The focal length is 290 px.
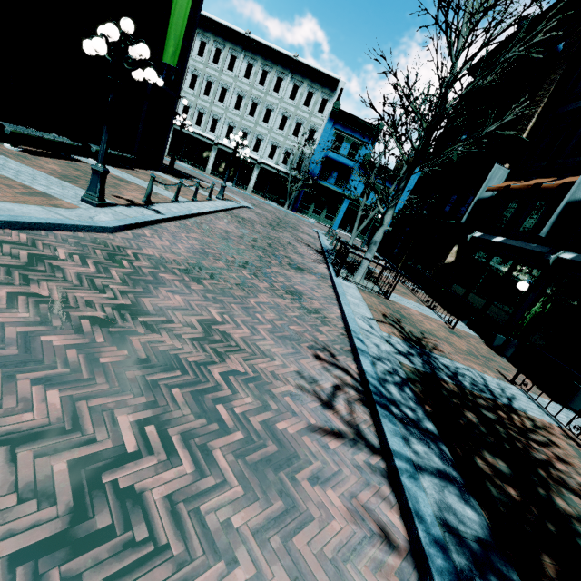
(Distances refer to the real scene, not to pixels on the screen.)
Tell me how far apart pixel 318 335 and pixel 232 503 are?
11.5 feet

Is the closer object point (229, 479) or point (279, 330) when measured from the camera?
point (229, 479)

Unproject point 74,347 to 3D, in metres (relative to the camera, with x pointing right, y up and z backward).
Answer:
(-2.15, -0.56, -2.89)

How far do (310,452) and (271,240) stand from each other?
33.7 ft

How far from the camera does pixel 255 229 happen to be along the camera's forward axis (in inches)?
520

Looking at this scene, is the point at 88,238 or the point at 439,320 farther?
the point at 439,320

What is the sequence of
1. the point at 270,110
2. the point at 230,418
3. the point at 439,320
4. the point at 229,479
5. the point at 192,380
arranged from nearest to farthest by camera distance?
the point at 229,479, the point at 230,418, the point at 192,380, the point at 439,320, the point at 270,110

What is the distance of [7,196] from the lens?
5246mm

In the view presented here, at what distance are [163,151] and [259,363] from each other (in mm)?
18011

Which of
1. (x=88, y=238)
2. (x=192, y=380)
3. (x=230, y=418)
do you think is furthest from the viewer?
(x=88, y=238)

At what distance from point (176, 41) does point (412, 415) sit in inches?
688

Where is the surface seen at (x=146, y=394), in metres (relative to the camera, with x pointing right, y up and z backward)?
(-1.35, -0.97, -2.72)

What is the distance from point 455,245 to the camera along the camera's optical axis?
48.6 feet

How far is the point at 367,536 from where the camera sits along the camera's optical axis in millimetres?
2344

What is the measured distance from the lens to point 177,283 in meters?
5.06

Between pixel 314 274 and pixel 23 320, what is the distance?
7758 mm

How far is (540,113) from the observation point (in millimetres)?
12891

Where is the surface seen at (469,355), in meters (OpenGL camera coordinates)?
(4.94, -1.79, -8.00)

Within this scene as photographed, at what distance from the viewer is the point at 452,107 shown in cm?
789

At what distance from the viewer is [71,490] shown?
1.84 metres

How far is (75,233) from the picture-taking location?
5.25m

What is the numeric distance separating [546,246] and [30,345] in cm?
1416

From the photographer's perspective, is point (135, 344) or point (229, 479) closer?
point (229, 479)
